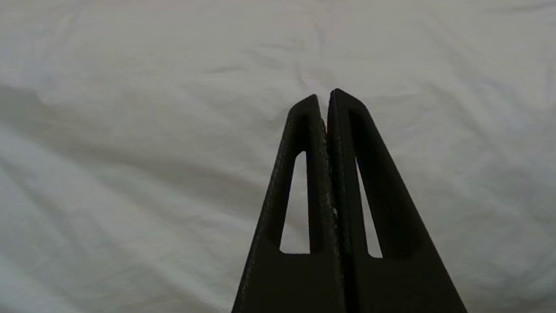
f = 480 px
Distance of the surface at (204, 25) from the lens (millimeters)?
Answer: 506 millimeters
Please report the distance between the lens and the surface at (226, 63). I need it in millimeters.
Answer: 478 millimeters
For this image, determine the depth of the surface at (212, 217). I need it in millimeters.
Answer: 489 millimeters
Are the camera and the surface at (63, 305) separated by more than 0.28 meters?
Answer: yes
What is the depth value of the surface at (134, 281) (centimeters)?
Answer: 49 centimeters
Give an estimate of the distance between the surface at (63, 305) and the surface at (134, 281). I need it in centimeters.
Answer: 8 centimeters
